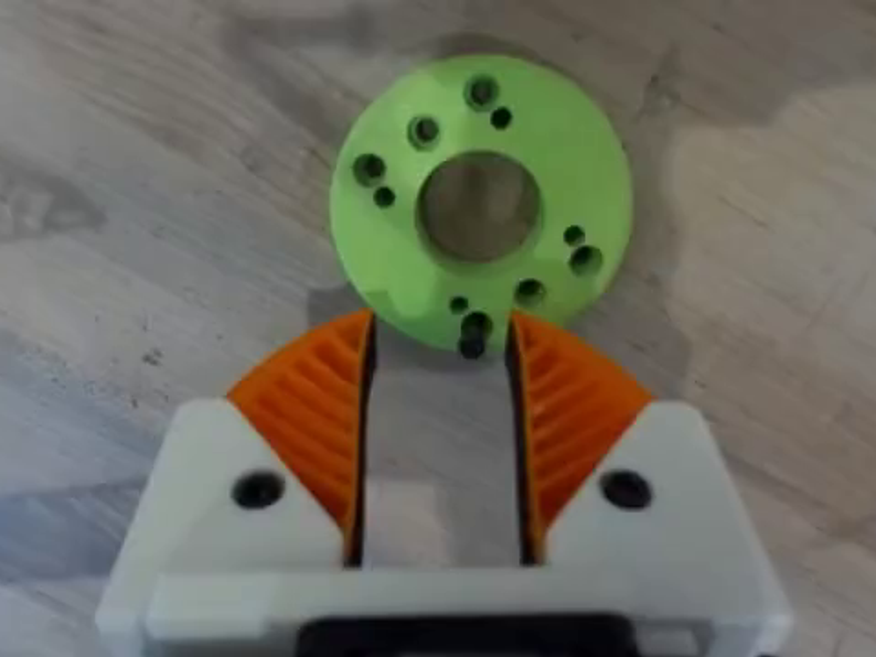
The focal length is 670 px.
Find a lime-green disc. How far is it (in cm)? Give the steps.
Pixel: (503, 108)
Opposite edges: (344, 263), (617, 138)
Size in pixels = sqrt((617 - 344)^2 + (263 - 138)^2) = 300 px
True size ≈ 8.7 cm
Distance = focal length * true size / size in pixels = 670 * 8.7 / 300 = 19.4 cm
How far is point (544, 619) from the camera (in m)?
0.10
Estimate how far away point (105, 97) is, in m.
0.21
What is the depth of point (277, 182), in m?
0.22
